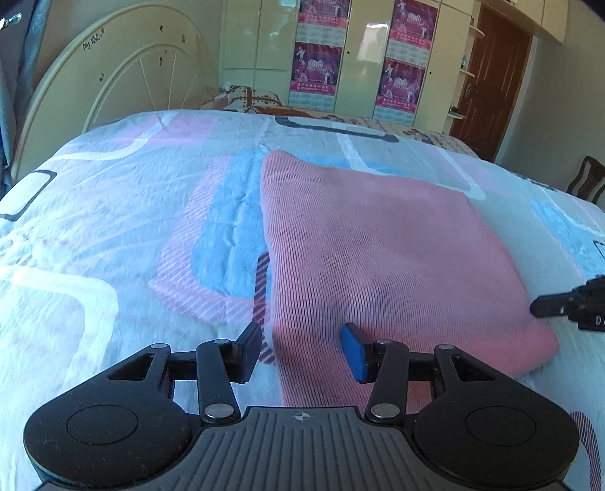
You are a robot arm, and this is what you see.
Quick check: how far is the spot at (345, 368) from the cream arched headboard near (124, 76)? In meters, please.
1.066 m
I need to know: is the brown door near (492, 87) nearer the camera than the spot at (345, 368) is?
no
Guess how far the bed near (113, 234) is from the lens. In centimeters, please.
21.4 cm
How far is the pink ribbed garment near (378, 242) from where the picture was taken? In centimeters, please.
20.1 cm
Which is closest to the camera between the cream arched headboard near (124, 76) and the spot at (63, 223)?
the spot at (63, 223)
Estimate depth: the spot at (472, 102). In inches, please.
94.3 in
